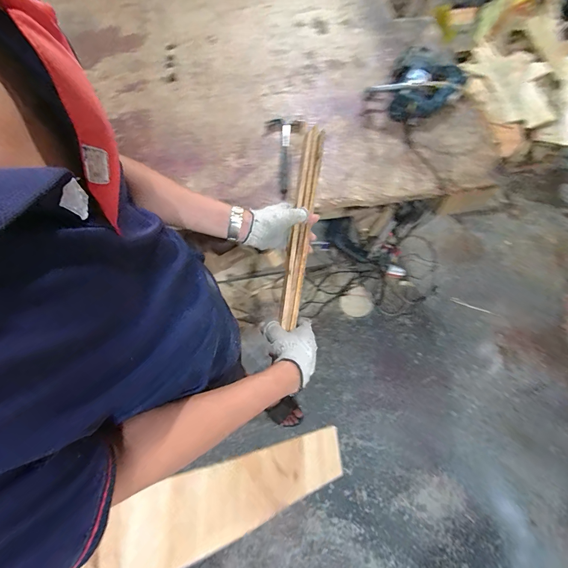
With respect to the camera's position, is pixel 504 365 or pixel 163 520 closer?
pixel 163 520

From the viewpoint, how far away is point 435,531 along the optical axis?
3.757ft

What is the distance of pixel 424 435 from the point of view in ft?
4.092

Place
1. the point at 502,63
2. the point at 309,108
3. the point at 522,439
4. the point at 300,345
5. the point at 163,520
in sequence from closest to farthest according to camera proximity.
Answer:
the point at 163,520
the point at 300,345
the point at 309,108
the point at 522,439
the point at 502,63

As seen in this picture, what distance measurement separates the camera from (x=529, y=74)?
1428mm

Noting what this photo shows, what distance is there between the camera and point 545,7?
4.658 ft

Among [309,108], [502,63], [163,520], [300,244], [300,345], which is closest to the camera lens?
[163,520]

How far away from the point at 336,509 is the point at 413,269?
1054mm

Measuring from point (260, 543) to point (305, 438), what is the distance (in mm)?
808

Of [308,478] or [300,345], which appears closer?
[300,345]

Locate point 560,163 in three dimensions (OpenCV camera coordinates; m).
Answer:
(1.408, -0.613, 1.593)

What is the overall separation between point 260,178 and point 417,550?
1.379 m

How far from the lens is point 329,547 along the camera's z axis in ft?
3.711

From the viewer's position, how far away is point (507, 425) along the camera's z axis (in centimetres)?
124.7

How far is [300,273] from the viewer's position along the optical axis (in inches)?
22.24

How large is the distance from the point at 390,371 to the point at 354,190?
0.878 metres

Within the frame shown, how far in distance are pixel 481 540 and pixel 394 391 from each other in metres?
0.567

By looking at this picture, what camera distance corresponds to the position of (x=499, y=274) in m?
1.486

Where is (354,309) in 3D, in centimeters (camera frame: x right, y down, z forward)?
(32.0, 11.6, 142.4)

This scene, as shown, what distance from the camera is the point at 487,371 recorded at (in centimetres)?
132.1

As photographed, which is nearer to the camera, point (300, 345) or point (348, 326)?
point (300, 345)

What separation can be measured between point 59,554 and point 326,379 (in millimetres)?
1196

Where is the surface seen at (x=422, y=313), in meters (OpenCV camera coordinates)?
(0.627, 0.135, 1.417)
